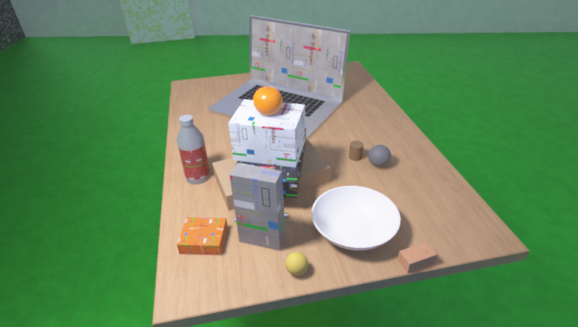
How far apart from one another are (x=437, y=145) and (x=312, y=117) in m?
1.31

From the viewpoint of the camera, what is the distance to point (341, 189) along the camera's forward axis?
86.4 centimetres

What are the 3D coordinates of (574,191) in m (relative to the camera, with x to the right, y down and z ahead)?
(1.374, 0.136, 1.894)

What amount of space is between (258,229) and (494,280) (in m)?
1.17

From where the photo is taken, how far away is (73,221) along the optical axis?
181.6cm

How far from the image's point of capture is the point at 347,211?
2.827ft

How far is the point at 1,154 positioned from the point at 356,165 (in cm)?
222.9

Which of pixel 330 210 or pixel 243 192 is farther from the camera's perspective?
pixel 330 210

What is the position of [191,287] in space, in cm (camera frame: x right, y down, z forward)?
(-17.8, 22.8, 72.2)

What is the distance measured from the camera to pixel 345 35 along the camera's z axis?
45.69 inches

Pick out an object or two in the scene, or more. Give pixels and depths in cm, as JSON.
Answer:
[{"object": "bottle", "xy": [193, 152], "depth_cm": 90.4}, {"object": "box", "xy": [202, 236], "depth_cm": 78.3}, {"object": "cylinder", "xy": [356, 150], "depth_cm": 100.1}]

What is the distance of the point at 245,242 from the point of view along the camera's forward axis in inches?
31.63

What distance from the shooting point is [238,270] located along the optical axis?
751 millimetres

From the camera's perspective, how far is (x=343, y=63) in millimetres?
1200

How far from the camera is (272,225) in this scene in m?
0.75

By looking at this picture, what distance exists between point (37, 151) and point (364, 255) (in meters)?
2.23

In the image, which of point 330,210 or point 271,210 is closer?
point 271,210

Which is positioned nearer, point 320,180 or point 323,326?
point 320,180
